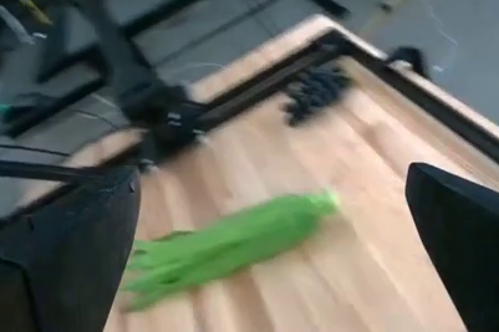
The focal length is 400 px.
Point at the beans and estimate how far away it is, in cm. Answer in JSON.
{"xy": [223, 241], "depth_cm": 51.1}
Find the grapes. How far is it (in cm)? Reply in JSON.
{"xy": [315, 91], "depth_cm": 66.5}
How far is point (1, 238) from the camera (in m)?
0.066
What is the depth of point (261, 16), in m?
3.074
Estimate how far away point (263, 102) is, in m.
0.765
